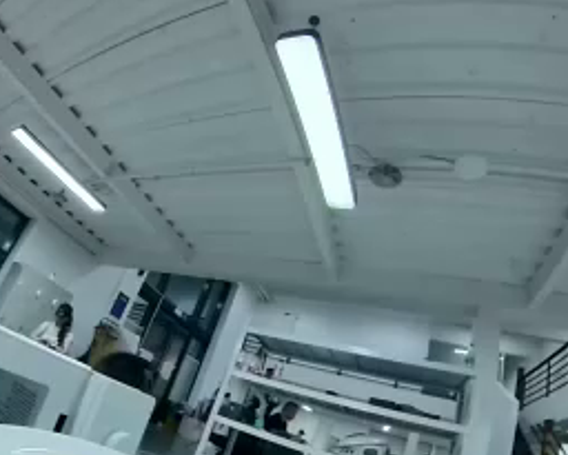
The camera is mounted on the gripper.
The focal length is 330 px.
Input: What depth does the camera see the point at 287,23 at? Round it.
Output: Estimated at 186 cm.
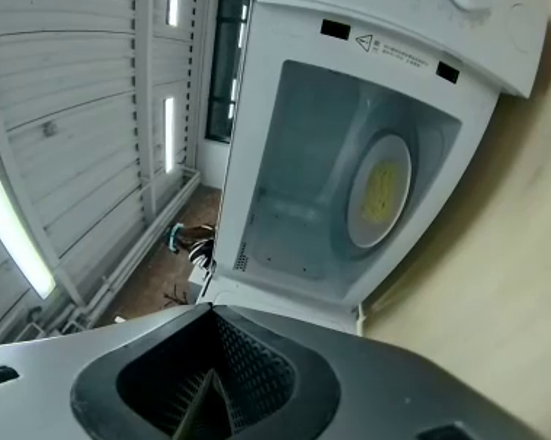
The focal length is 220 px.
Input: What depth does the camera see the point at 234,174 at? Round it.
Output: Estimated at 21 cm.
